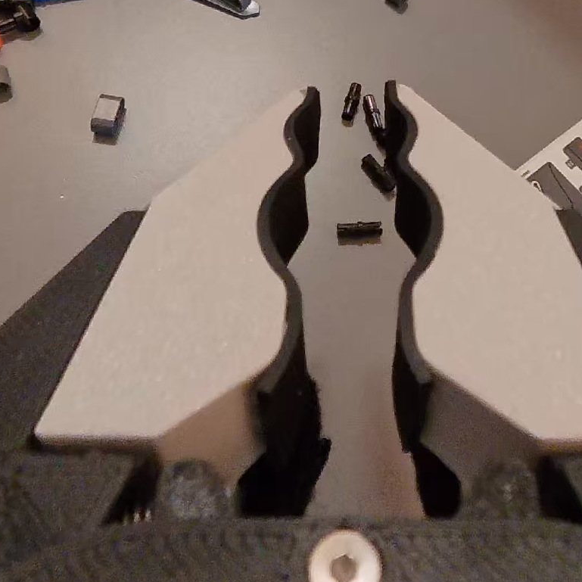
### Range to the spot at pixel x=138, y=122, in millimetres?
226mm

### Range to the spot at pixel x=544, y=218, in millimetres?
89mm

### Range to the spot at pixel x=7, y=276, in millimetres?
208mm

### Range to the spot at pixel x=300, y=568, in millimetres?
56mm

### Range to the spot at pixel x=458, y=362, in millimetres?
73mm

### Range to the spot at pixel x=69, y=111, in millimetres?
225mm

